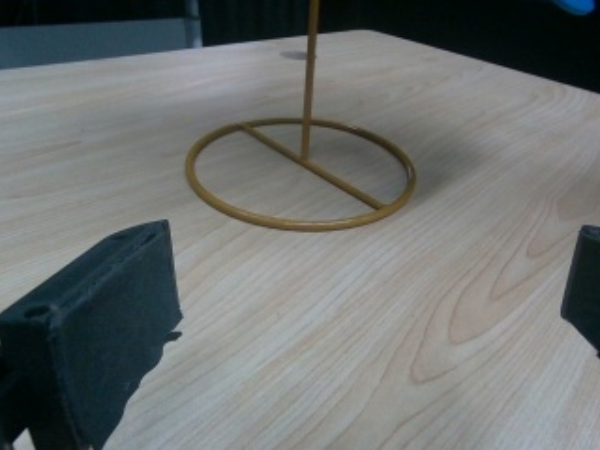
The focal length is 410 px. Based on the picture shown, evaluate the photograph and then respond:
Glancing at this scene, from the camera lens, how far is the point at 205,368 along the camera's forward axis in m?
0.16

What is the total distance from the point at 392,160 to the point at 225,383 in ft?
0.70

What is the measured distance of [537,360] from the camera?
0.16 m

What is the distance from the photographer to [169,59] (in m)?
0.49

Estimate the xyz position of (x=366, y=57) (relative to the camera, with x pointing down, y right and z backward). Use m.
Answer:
(-0.238, 0.095, -0.567)

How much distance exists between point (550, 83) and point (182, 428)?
0.61m

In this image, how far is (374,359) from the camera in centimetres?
16.2

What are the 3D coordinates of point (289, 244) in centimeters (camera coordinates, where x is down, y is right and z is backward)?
(1.0, -0.5, -21.8)

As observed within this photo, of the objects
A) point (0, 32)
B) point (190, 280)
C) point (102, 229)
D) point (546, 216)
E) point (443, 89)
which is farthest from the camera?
point (0, 32)

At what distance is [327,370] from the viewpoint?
0.514 ft

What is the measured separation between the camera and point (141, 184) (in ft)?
0.85

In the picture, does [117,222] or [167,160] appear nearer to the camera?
[117,222]

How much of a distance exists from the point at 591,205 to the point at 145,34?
172.6 cm

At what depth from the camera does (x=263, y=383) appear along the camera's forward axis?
0.15 m

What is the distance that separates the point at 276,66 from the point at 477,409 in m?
0.45

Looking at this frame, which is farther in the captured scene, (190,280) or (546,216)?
(546,216)

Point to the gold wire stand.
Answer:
[302,173]

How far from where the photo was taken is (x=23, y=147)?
0.29m
